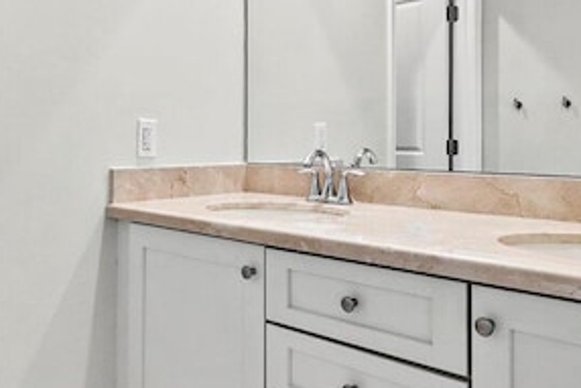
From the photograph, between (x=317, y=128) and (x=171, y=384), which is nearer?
(x=171, y=384)

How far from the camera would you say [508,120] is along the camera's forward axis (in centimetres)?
161

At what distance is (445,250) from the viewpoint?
108cm

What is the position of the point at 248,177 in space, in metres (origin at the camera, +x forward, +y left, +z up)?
(2.08, 0.14, 0.06)

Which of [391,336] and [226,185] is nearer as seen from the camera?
[391,336]

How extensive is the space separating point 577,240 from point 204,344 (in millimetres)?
829

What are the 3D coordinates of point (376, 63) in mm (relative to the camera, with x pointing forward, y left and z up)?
(1864, -246, 384)

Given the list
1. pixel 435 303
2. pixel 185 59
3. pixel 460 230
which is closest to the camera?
pixel 435 303

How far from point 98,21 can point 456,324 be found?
3.83 ft

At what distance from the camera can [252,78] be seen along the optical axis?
2.06 metres

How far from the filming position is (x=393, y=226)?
1.41 metres

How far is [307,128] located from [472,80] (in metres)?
0.54

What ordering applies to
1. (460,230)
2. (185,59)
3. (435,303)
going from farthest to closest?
(185,59)
(460,230)
(435,303)

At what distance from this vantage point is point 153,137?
1777 millimetres

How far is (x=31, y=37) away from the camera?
1473 millimetres

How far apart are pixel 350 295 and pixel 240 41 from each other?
1.14 meters

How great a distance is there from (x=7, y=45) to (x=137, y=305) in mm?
741

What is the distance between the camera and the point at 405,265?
1096mm

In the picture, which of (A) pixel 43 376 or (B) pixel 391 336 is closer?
(B) pixel 391 336

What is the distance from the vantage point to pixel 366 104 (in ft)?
6.24

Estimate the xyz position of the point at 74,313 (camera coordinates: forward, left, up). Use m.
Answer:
(1.63, 0.57, -0.31)

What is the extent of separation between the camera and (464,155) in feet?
5.54

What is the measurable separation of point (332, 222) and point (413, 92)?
478mm
